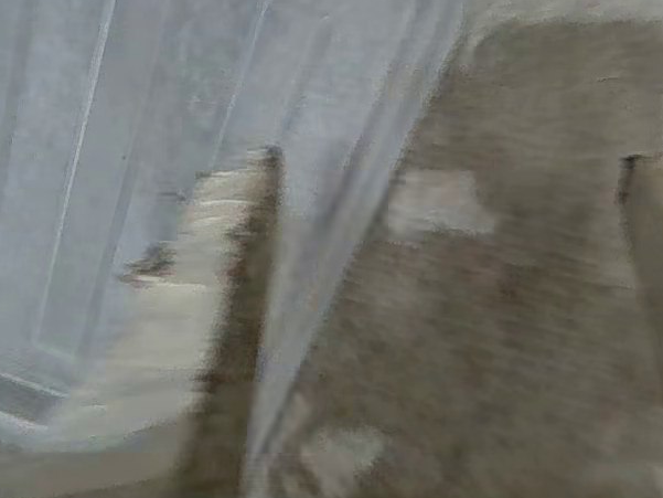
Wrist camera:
**Question:** Please tell me the depth of the spot at pixel 492,142 as seen from the camera.
**Answer:** 0.168 metres

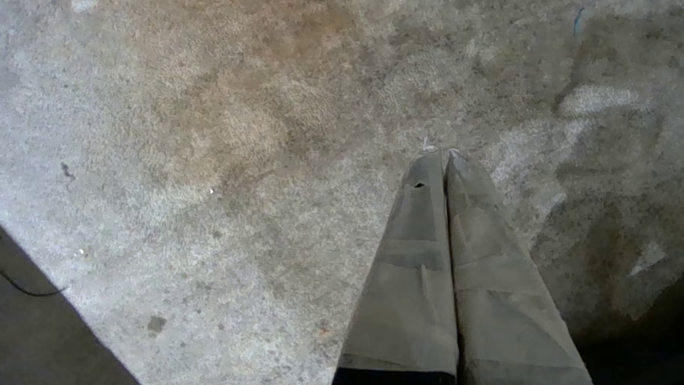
**Question:** Please tell me the depth of the spot at pixel 554,222 as seen from the camera.
**Answer:** 0.460 metres

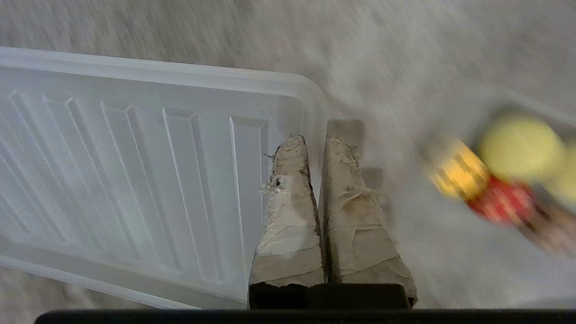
**Question:** Please tell me the depth of the spot at pixel 493,252 as seen from the camera.
**Answer:** 0.378 metres

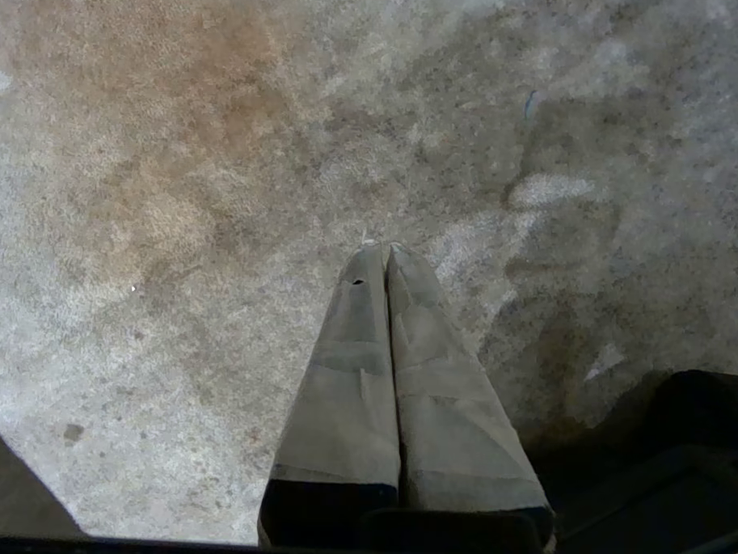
**Question:** Please tell me the depth of the spot at pixel 128,242 as seen from the camera.
**Answer:** 0.455 metres

